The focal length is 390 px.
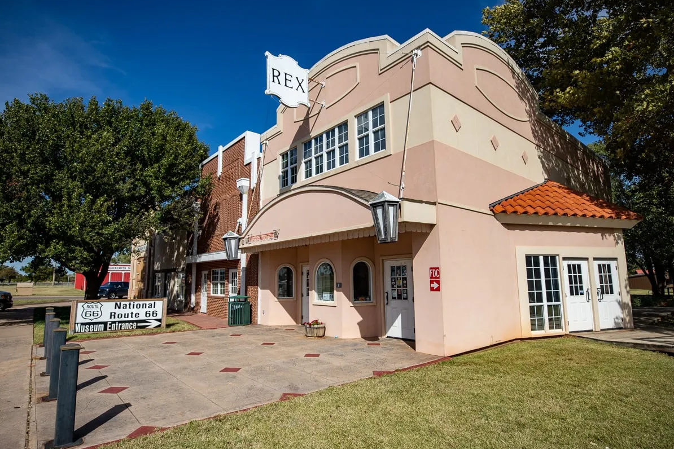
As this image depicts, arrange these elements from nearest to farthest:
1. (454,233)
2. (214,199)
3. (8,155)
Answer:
(454,233)
(8,155)
(214,199)

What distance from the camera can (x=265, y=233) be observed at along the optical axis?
12808mm

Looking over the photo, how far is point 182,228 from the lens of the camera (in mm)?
19475

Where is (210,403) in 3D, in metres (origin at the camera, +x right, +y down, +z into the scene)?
(-1.86, 2.63, 5.61)

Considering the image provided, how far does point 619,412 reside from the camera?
16.3ft

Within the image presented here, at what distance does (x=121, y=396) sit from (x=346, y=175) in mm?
7768

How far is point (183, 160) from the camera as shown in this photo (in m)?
17.7

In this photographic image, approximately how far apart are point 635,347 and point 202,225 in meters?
17.9

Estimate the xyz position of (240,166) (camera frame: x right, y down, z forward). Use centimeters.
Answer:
(-439, -263, 1745)

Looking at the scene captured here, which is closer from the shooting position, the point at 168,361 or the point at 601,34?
the point at 168,361

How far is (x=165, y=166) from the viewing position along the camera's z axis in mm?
16821

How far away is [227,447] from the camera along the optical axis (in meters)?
4.06

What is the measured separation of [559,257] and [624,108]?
461 cm

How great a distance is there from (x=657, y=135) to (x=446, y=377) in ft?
39.9

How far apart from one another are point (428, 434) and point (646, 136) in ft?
50.9

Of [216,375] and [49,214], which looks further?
[49,214]

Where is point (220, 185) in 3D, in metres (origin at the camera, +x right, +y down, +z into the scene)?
(-5.79, -1.92, 18.99)

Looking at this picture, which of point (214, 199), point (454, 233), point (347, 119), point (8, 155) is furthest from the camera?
point (214, 199)

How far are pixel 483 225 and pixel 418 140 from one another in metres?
2.87

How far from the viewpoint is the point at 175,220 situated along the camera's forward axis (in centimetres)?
1897

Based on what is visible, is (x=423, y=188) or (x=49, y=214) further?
(x=49, y=214)

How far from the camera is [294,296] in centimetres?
1490

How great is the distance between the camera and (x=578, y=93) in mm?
12212
